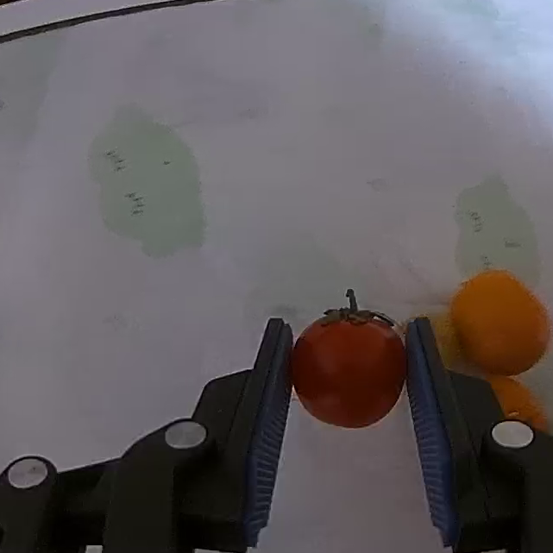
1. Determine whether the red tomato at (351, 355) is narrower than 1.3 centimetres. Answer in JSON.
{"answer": false}
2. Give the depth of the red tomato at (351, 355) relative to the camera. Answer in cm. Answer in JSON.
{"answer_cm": 11.4}
